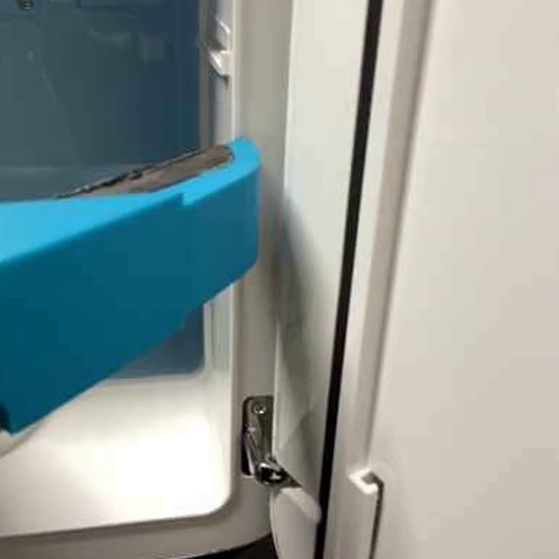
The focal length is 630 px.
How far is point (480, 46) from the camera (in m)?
0.120
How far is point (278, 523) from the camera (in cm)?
21.7
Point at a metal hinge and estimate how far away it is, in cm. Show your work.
Pixel: (260, 464)
Opposite edges: (248, 399), (271, 485)
Apparent size = √((271 − 248)² + (485 − 399)²) = 89 px
Physical size ≈ 2.8 cm
Distance = focal length × physical size / apparent size = 630 × 2.8 / 89 = 19.8 cm
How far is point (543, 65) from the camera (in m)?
0.110
